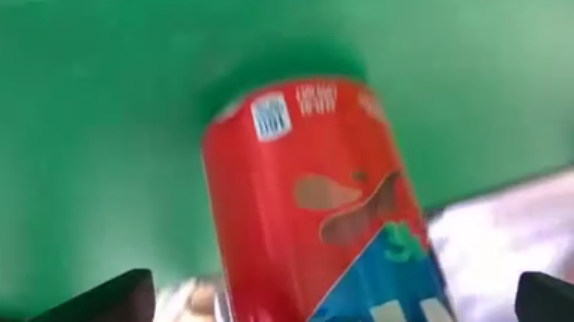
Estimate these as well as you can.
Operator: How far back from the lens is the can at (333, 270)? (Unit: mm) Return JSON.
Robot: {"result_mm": 124}
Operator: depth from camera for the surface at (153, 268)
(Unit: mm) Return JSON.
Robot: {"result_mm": 286}
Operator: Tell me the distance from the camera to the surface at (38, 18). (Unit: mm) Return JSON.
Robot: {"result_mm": 117}
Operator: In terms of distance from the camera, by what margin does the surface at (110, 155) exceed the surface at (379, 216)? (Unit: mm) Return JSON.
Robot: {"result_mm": 41}
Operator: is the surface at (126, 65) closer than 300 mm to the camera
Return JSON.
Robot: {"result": true}
